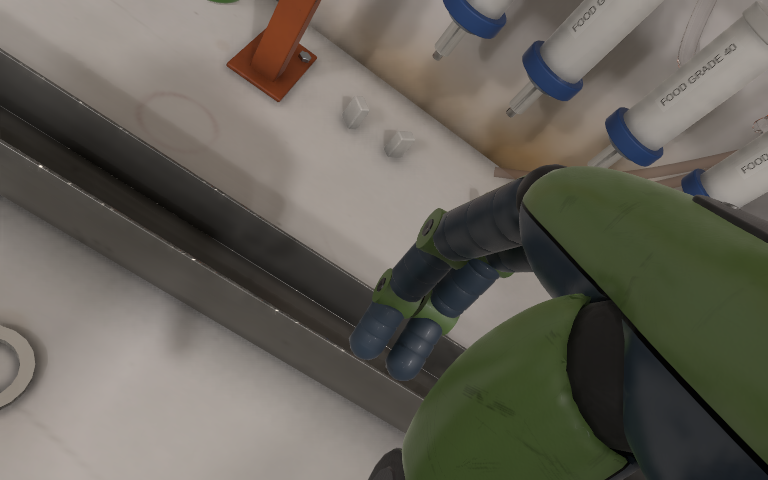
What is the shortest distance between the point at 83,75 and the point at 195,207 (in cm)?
15.2

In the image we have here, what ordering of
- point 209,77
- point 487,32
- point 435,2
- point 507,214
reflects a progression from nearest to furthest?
point 507,214, point 487,32, point 209,77, point 435,2

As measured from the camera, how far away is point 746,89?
0.538 meters

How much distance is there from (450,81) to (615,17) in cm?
25.8

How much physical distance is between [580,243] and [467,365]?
0.028 m

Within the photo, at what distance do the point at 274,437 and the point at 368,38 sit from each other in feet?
1.466

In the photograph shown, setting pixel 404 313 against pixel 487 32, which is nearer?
pixel 404 313

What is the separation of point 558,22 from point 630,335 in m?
0.547

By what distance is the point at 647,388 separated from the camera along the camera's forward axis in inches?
2.58

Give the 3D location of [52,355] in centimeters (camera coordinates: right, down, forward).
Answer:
(-19.2, 6.7, 31.4)

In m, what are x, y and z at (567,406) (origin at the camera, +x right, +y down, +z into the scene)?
(0.026, 0.023, 0.076)

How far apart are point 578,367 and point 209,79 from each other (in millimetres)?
488

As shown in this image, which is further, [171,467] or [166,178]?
[166,178]

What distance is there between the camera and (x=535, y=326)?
0.083m

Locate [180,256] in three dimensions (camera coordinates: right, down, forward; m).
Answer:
(-0.126, 0.010, 0.334)

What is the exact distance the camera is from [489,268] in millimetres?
193

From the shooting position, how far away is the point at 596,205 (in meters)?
0.095

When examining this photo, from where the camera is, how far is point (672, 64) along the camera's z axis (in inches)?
21.34

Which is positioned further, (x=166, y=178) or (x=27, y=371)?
(x=166, y=178)

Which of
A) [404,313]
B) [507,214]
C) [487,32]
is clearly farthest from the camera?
[487,32]

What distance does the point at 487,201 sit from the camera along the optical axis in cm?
14.6

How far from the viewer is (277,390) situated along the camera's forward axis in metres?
0.373

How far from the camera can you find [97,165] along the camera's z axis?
0.387 m
